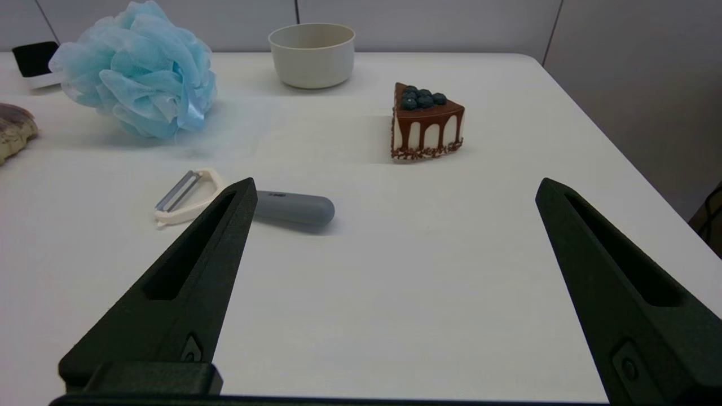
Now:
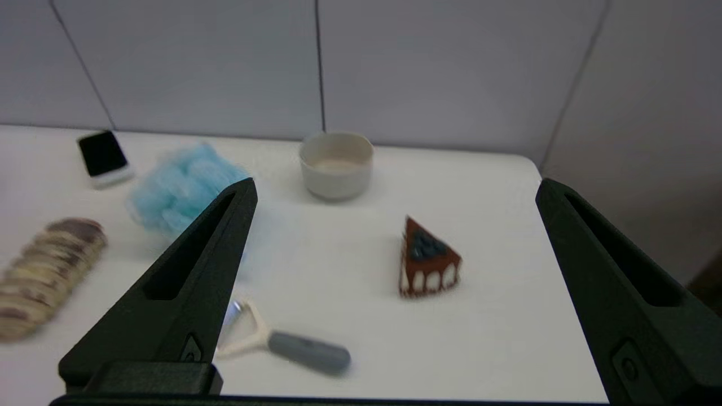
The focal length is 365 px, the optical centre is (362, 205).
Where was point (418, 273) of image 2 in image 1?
[414, 125]
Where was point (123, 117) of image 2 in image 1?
[70, 29]
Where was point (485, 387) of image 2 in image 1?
[504, 234]
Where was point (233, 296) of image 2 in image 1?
[191, 171]
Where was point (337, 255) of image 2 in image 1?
[317, 134]
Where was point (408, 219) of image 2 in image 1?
[397, 84]
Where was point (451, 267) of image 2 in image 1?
[453, 121]
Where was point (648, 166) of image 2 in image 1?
[657, 60]
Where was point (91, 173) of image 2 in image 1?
[25, 75]
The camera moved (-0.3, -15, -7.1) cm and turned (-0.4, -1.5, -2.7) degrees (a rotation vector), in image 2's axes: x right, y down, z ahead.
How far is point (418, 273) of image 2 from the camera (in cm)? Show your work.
In image 1: (414, 125)
Lens distortion: small
Without the rotation = (414, 125) rotated by (0.4, 1.5, 2.7) degrees = (428, 125)
Parallax in y = 125 − 273 = -148 px
Pixels from centre = 125 − 205 = -80 px
Depth = (focal length × move down − pixels from centre × move ahead) ÷ parallax = (365 × (-15) − (-80) × (-7.1)) ÷ (-148) = (-5475 − 568) ÷ (-148) = -6043 ÷ (-148) = 40.8 cm
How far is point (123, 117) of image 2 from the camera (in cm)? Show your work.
In image 1: (70, 29)
Lens distortion: small
Without the rotation = (70, 29) rotated by (0.4, 1.5, 2.7) degrees = (93, 16)
Parallax in y = 16 − 117 = -101 px
Pixels from centre = 16 − 205 = -189 px
Depth = (focal length × move down − pixels from centre × move ahead) ÷ parallax = (365 × (-15) − (-189) × (-7.1)) ÷ (-101) = (-5475 − 1341.9) ÷ (-101) = -6816.9 ÷ (-101) = 67.5 cm
